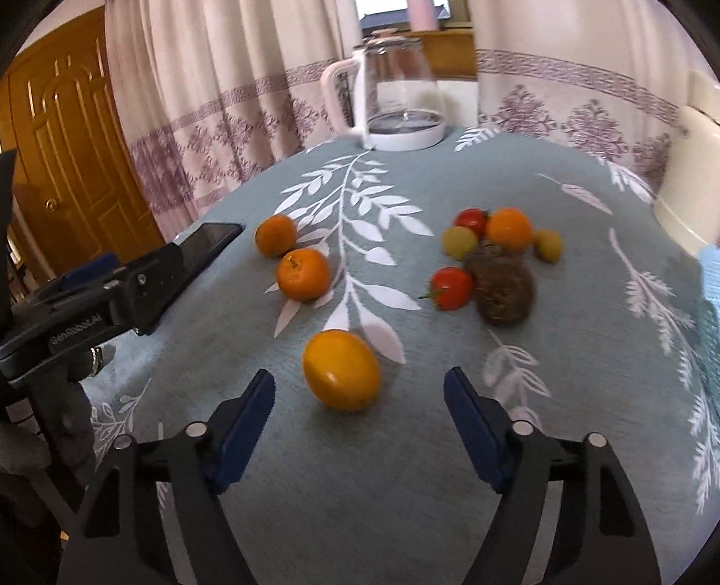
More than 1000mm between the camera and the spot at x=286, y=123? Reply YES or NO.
NO
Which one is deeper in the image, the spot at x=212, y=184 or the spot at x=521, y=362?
It would be the spot at x=212, y=184.
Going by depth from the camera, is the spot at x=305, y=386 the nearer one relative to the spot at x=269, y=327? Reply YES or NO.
YES
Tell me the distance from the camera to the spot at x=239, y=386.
Approximately 157mm.
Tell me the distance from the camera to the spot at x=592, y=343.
Maybe 133mm.
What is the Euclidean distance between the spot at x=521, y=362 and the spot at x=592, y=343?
approx 58mm
